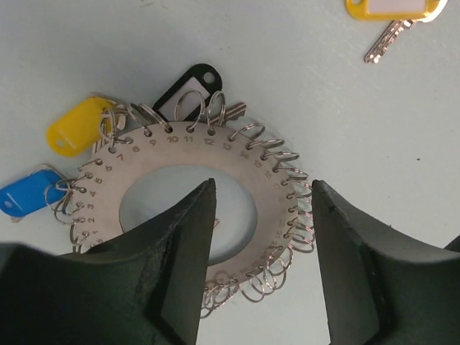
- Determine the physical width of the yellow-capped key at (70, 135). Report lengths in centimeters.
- 2.2 cm
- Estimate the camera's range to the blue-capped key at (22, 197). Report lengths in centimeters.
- 20.3 cm
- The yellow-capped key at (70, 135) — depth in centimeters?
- 18.9 cm
